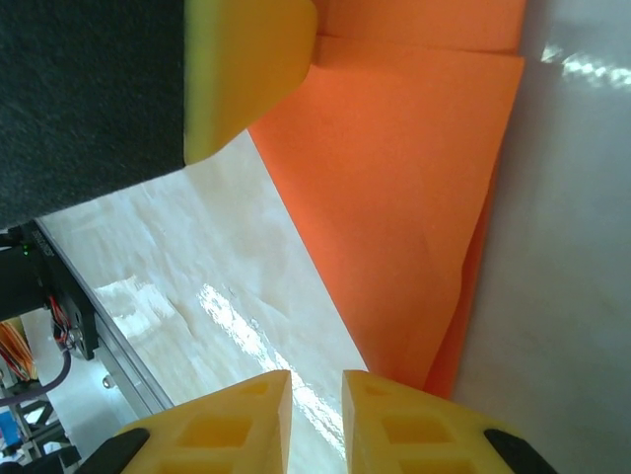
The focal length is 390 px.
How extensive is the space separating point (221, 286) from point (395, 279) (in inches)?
3.27

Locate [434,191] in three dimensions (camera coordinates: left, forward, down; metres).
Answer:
(-0.024, 0.079, -0.010)

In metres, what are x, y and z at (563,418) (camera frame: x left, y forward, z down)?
(-0.048, 0.074, 0.034)

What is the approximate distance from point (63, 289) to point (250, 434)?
33.3 centimetres

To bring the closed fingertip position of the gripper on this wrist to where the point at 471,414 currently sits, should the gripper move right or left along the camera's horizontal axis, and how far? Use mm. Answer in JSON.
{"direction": "right", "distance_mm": 27}

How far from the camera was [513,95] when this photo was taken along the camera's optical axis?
64 mm

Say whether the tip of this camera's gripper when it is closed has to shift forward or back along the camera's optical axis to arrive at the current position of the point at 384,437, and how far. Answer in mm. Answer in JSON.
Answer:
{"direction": "back", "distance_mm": 32}

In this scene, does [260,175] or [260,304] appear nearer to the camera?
[260,175]

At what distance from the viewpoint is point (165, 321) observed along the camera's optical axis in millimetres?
206

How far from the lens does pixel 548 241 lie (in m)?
0.067

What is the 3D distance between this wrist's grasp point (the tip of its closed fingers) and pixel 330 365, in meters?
0.026

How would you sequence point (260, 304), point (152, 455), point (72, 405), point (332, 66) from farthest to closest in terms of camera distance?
point (72, 405)
point (260, 304)
point (332, 66)
point (152, 455)

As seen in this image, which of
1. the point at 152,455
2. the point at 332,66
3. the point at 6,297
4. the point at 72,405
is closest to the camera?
the point at 152,455

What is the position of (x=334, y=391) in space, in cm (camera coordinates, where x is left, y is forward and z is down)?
(-0.6, 12.1, 4.7)

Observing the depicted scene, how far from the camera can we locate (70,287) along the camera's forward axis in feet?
1.047

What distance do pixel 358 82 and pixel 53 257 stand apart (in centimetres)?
36.0

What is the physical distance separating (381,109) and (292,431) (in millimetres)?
121

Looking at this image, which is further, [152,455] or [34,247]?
[34,247]

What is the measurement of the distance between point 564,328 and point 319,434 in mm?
93

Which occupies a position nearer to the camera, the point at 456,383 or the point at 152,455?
the point at 152,455

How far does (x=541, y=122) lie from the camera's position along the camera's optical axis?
0.206ft

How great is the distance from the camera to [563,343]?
0.070 metres

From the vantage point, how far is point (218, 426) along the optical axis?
7.1cm

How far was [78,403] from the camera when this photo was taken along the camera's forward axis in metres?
0.501

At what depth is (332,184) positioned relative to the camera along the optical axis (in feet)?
0.317

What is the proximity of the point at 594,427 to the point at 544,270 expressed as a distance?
31mm

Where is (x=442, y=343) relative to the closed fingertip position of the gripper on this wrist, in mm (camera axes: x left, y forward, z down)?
(-28, -5, -12)
